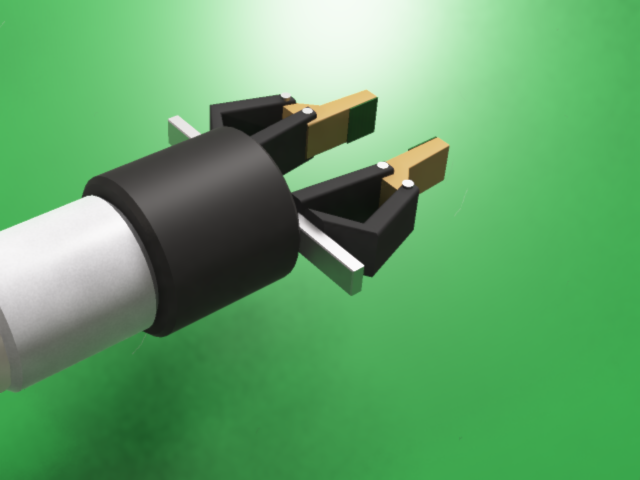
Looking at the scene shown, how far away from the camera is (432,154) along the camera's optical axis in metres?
0.468

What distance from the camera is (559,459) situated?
1.763 ft

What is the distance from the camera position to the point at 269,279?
434mm

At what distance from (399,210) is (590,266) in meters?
0.191

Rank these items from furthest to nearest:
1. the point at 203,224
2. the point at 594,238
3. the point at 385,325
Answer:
the point at 594,238 > the point at 385,325 > the point at 203,224

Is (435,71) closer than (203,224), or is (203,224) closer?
(203,224)

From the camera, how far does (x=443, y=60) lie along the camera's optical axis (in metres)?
0.626

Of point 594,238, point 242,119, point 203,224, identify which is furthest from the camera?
point 594,238

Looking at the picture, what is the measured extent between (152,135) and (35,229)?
18.9 cm

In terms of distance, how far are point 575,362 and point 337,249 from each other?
0.639 feet

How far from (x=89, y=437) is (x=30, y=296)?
5.69 inches

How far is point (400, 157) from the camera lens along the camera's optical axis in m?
0.465

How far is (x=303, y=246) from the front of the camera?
0.433 m

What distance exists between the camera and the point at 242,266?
0.415m

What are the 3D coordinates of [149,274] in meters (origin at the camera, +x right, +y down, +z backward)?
(-0.061, 0.012, -0.396)

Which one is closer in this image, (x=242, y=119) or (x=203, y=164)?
(x=203, y=164)

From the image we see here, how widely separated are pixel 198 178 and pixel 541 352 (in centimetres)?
23.1

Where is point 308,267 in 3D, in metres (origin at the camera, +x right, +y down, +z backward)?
(-0.006, 0.014, -0.555)

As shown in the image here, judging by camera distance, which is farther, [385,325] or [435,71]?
[435,71]

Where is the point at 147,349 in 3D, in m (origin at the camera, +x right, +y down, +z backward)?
(-0.081, 0.051, -0.521)

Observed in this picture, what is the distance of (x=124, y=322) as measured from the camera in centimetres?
39.7

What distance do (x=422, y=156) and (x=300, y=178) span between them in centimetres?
12.2

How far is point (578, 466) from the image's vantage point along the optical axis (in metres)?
0.538
